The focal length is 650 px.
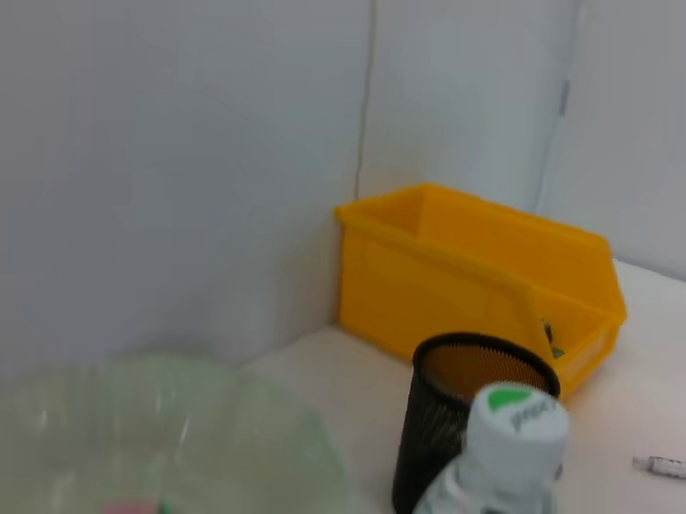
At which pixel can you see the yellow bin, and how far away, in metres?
(461,278), 0.492 metres

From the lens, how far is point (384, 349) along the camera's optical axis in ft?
1.898

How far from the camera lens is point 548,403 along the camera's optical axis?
22.2 centimetres

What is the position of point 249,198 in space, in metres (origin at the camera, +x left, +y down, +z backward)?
(0.063, -0.045, -0.478)

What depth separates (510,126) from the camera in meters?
0.760

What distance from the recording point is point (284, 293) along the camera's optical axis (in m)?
0.547

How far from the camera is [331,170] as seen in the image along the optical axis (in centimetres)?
53.8

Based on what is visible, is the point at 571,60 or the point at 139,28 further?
the point at 571,60

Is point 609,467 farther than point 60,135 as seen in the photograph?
Yes

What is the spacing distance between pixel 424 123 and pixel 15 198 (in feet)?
1.262

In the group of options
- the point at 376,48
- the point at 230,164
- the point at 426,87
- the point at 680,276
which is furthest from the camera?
the point at 680,276

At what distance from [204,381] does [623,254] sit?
612mm

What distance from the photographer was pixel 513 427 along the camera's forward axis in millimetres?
211

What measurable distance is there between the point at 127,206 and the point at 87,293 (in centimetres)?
5.9

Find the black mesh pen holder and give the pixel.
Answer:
[450,411]

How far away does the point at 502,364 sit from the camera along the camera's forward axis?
409 millimetres

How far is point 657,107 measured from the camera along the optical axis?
77.3cm

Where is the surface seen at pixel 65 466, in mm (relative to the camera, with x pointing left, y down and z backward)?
(165, 127, -403)

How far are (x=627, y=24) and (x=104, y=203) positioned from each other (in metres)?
0.660
